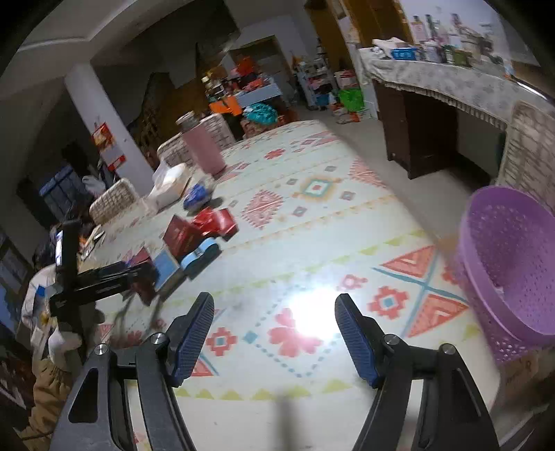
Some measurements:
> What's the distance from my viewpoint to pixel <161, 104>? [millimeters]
Approximately 3430 millimeters.
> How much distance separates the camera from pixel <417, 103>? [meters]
Approximately 0.926 meters.
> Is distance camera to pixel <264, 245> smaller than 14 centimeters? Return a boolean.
False
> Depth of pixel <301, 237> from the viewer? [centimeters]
Approximately 26.4 centimeters.
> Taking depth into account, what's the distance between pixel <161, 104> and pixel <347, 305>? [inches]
Approximately 199.3 inches.
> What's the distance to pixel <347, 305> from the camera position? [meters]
Approximately 0.100 meters.
